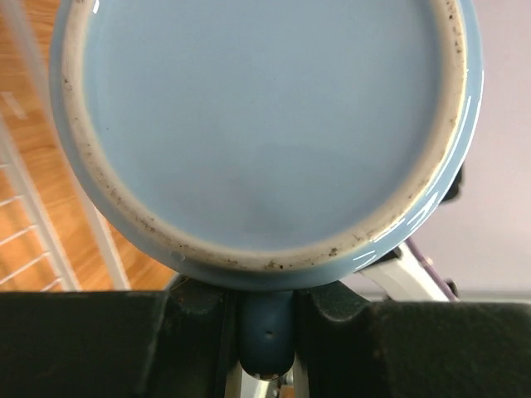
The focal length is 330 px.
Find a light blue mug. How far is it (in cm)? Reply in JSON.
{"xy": [264, 144], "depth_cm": 7.6}
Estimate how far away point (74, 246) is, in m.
0.351
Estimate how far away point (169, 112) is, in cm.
7.6
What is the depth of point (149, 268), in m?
0.474
